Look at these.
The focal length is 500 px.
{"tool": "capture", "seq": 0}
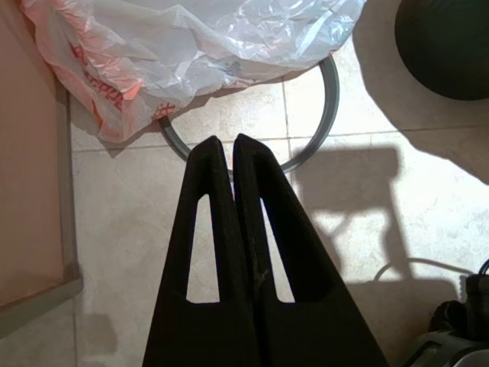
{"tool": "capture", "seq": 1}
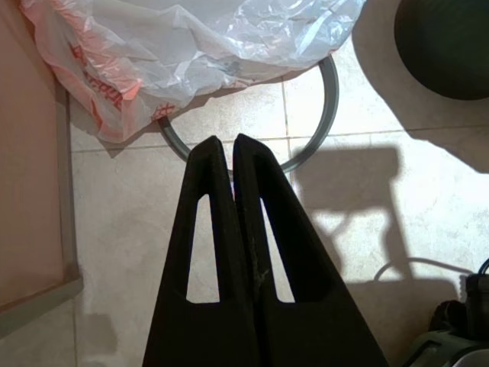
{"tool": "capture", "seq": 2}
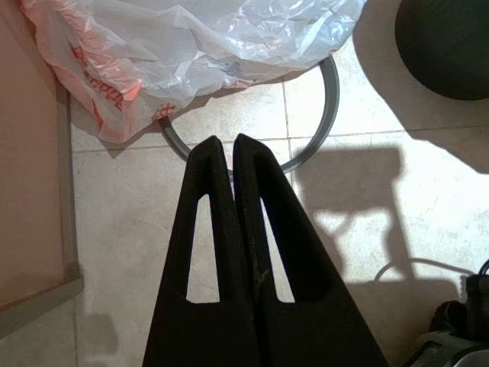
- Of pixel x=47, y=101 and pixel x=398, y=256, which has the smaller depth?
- pixel x=47, y=101
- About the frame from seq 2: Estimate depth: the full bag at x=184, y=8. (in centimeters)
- about 56.7 centimetres
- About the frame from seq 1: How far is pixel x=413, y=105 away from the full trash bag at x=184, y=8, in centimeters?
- about 35.3 centimetres
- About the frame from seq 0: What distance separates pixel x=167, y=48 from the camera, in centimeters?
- about 54.7 centimetres
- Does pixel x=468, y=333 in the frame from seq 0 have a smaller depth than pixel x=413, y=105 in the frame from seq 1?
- yes
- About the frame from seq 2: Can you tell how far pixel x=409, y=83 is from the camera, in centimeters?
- about 72.9 centimetres
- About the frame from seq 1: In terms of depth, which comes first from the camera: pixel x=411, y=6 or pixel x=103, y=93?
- pixel x=103, y=93
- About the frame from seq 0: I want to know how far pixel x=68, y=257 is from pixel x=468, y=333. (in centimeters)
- about 45.2 centimetres
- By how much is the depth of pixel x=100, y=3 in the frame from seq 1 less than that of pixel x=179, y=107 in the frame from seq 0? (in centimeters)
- 16.7 centimetres
